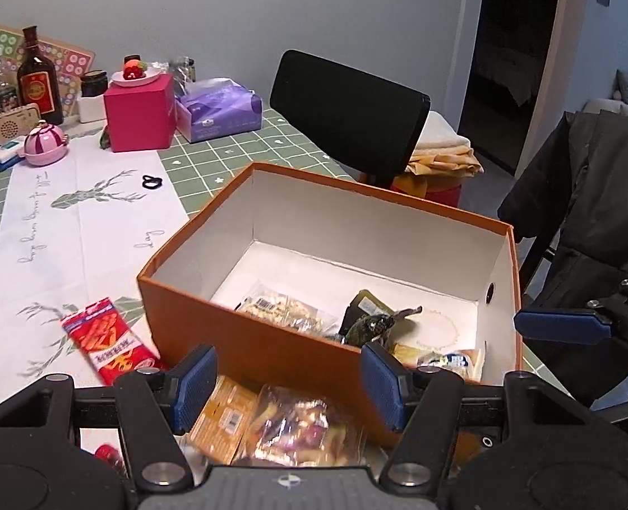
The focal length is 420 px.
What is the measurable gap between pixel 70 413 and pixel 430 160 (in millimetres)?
1060

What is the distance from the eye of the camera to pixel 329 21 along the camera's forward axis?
105.0 centimetres

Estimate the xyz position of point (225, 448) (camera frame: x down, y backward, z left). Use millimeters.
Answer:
(141, -277, 63)

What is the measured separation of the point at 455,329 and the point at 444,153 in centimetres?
73.3

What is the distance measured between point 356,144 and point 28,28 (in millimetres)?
770

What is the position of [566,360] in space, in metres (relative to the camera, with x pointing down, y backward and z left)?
(0.203, -0.688, -0.492)

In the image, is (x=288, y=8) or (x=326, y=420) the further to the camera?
(x=288, y=8)

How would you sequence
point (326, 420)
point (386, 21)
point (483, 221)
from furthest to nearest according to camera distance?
point (386, 21), point (483, 221), point (326, 420)

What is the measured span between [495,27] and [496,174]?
3.203ft

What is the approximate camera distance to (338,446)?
0.915 feet

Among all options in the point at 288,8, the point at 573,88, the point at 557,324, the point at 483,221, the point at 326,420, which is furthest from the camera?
the point at 573,88

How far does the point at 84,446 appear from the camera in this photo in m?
0.291

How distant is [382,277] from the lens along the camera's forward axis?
1.615 ft

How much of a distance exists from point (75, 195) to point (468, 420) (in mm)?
663

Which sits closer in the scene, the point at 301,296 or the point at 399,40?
the point at 301,296

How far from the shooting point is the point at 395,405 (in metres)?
0.105

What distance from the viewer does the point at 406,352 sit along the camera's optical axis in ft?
1.236

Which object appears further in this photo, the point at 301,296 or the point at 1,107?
the point at 1,107

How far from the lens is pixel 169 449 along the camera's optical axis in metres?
0.067

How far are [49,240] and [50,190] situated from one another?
0.152 meters

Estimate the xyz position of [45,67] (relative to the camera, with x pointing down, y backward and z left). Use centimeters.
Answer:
(-42.7, -73.3, 60.1)

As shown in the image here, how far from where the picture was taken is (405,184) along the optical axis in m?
1.087

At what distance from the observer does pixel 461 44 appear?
129.8cm
